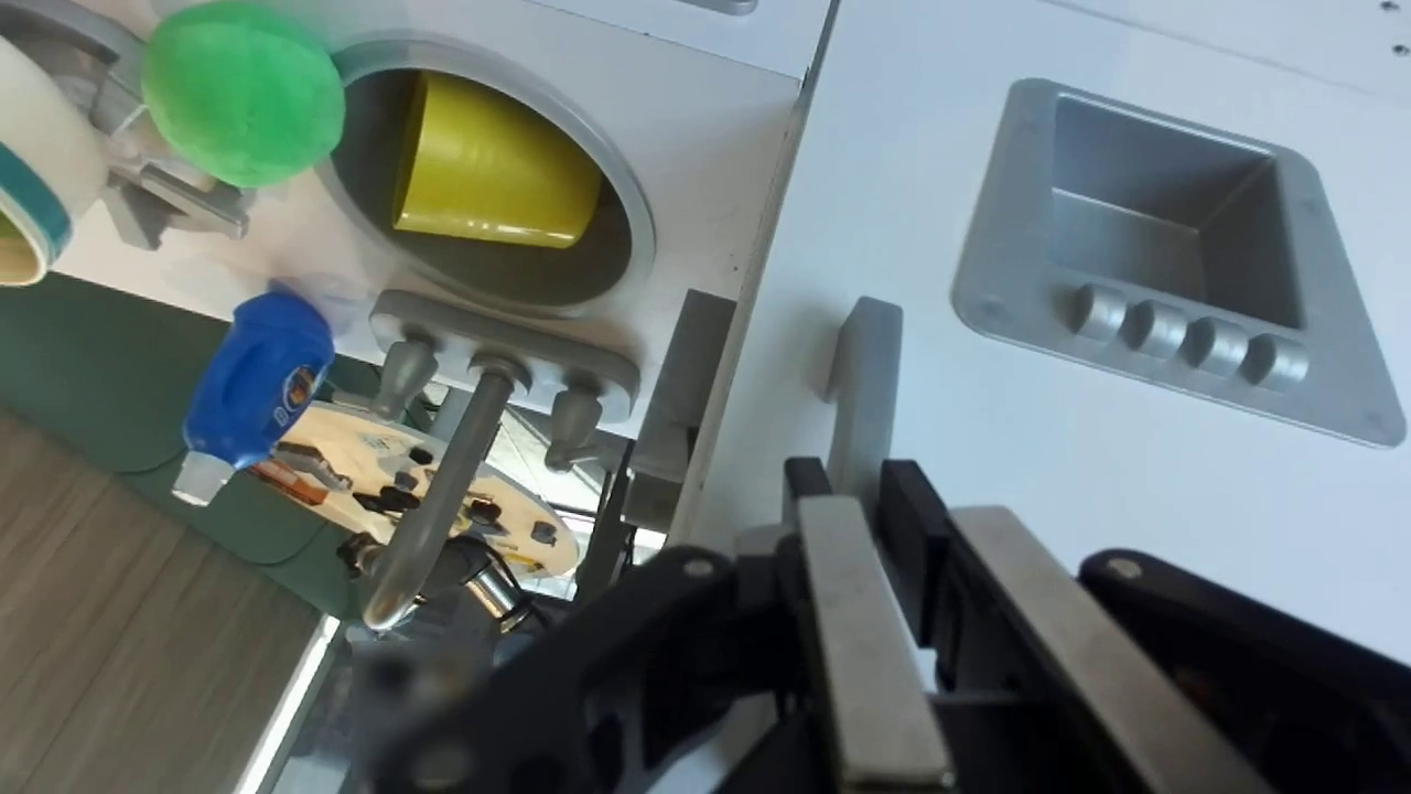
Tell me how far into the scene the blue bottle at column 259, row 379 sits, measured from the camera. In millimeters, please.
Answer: 463 mm
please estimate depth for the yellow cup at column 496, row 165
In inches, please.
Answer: 13.7 in
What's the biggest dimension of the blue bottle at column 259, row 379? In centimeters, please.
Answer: 13.3 cm
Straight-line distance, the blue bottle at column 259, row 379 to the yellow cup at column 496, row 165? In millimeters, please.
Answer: 220 mm
